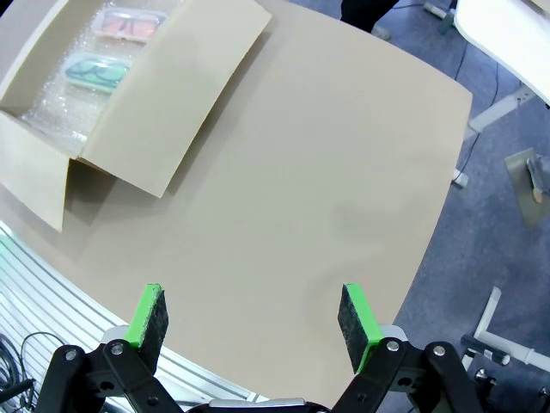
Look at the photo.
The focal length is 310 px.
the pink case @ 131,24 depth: 435 millimeters
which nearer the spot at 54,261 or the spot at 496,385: The spot at 54,261
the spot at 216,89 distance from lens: 414 millimeters
